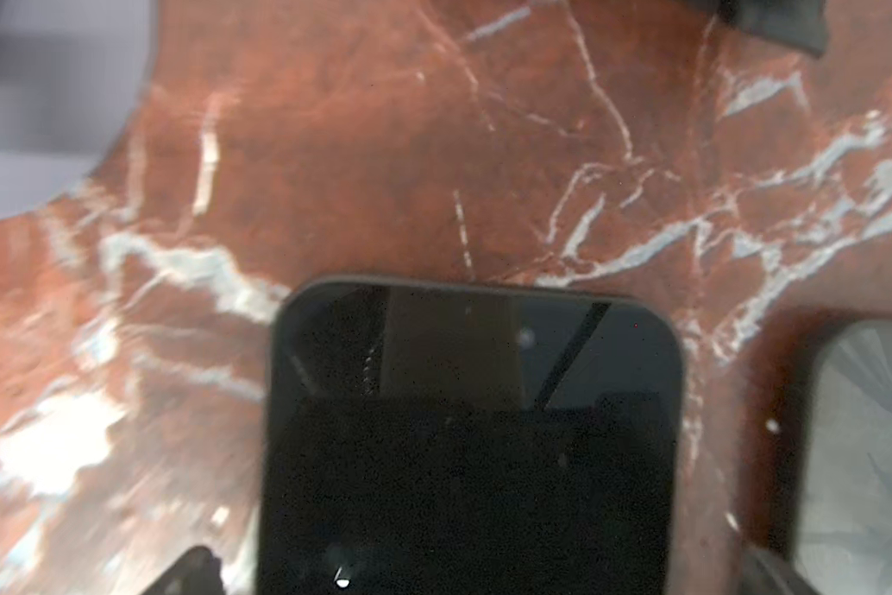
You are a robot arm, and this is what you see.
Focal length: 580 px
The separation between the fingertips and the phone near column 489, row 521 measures 0.01 m.
